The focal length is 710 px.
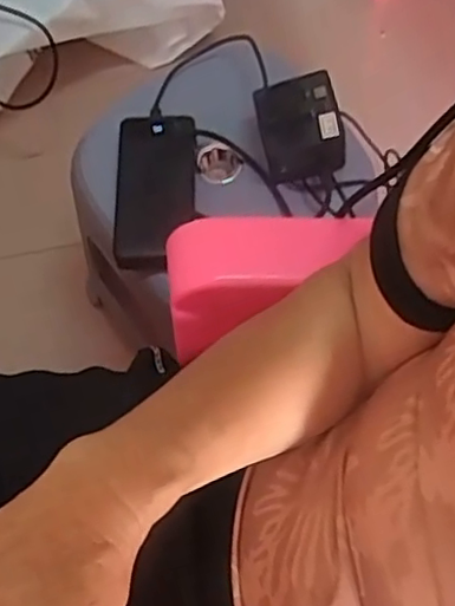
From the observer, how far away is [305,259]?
0.46 m

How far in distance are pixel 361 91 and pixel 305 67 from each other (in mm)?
100

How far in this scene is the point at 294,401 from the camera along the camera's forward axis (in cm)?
36.1

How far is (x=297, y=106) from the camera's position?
691 mm

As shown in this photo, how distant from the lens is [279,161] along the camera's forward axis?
69.8 centimetres

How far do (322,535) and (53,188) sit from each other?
849 millimetres

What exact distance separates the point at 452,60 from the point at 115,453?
1150 mm

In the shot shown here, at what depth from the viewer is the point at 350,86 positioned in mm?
1264

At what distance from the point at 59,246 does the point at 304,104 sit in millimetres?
480

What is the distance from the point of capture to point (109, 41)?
1117mm

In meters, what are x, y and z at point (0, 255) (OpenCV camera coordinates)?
(-0.329, -0.061, 1.054)

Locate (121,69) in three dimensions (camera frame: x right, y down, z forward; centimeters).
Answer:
(-16.1, -33.5, 115.5)

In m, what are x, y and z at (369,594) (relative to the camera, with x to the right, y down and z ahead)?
(0.067, 0.137, 0.317)

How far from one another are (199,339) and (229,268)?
0.07 meters

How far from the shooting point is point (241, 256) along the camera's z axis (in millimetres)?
461

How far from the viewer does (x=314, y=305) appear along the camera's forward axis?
15.28 inches

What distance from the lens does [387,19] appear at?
123.0 centimetres
